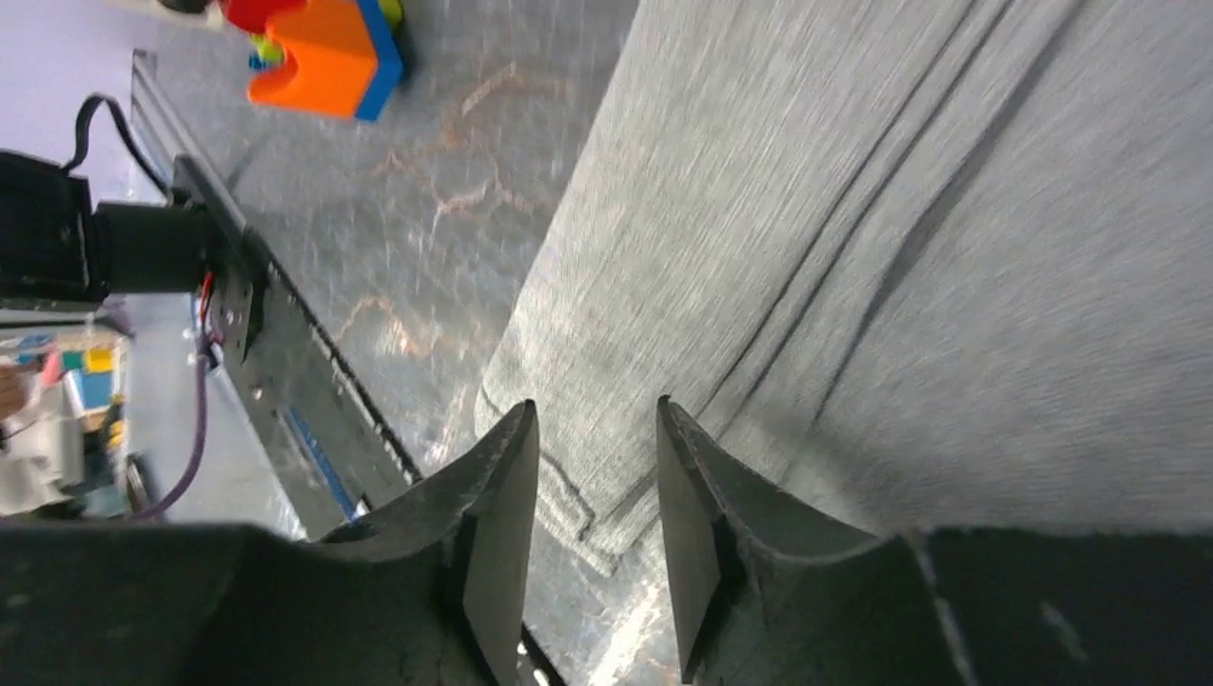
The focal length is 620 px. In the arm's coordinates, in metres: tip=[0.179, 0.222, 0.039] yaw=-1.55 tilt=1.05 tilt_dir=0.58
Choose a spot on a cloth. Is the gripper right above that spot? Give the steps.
Cloth: at (877, 250)
Going straight down, the gripper lands at: (651, 404)
Error right in the image ≈ 0.055 m
Error up in the image ≈ 0.038 m
Image right, in the arm's axes = (cos(yaw), sin(yaw)) = (cos(-1.55), sin(-1.55)) = (0.021, -1.000)
Image up, in the arm's axes = (-sin(yaw), cos(yaw)) = (1.000, 0.021)
Move = error right × image right + error up × image up = 0.055 × (0.021, -1.000) + 0.038 × (1.000, 0.021) = (0.039, -0.054) m
Goal = tip + move = (0.179, 0.222) + (0.039, -0.054) = (0.218, 0.168) m
Length of the move = √(0.039² + (-0.054)²) = 0.067 m
Lined up (within 0.02 m)? 0.067 ≥ 0.02, so no
